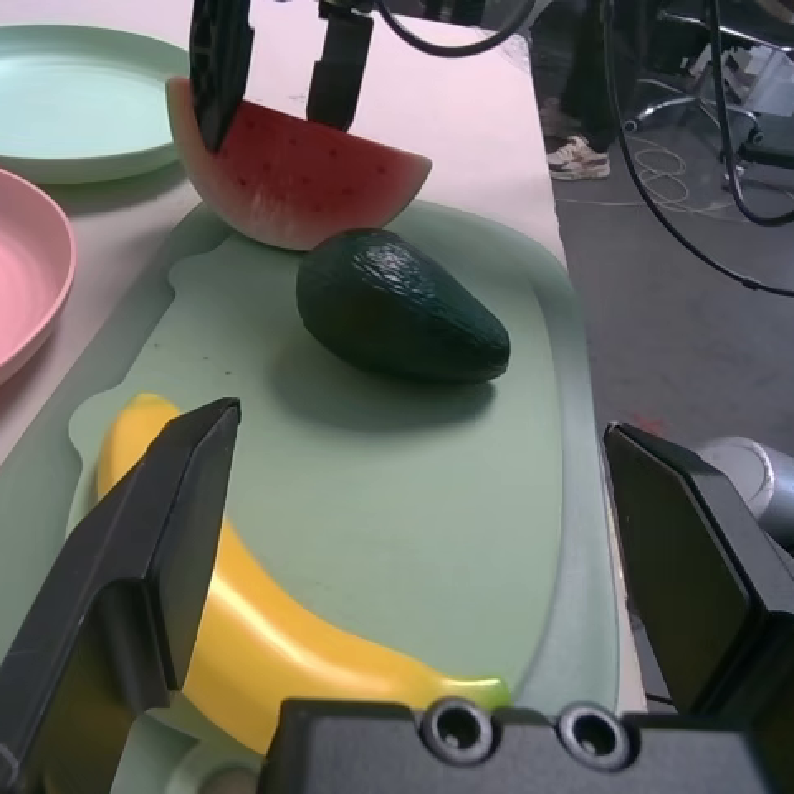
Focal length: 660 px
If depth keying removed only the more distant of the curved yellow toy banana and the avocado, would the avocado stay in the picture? No.
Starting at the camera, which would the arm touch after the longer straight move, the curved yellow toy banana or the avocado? The avocado.
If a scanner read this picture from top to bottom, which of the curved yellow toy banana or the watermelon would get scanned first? The watermelon.
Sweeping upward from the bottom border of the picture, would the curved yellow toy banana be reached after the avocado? No.
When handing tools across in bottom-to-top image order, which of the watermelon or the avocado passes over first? The avocado.
